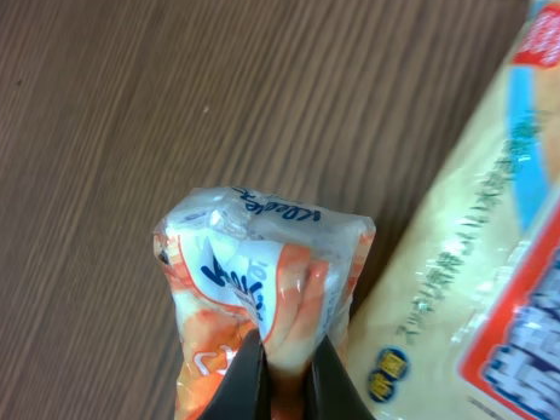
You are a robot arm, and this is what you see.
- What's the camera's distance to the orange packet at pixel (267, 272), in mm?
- Looks like 80 mm.
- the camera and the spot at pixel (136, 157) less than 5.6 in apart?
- nope
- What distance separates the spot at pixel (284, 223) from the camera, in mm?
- The spot at pixel (284, 223) sits about 87 mm away.
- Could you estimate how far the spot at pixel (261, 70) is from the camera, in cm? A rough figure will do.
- I'd say 22 cm.
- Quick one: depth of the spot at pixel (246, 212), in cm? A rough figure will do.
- Somewhere near 9 cm.
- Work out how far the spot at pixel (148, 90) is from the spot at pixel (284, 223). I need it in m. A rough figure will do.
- I'd say 0.20 m.
